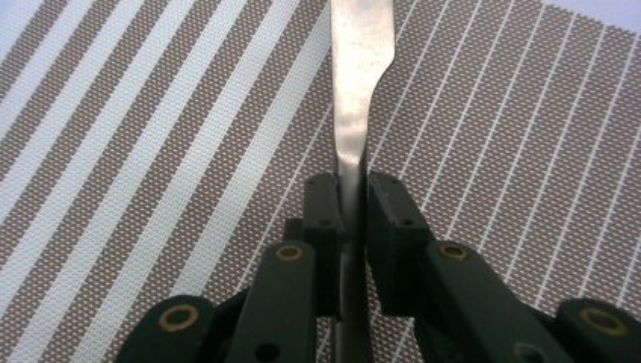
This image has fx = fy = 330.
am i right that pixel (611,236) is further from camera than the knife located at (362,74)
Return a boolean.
true
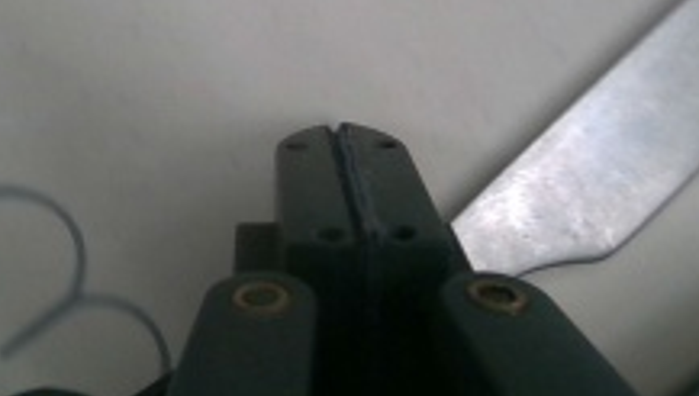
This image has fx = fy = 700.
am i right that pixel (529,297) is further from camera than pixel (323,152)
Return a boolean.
false
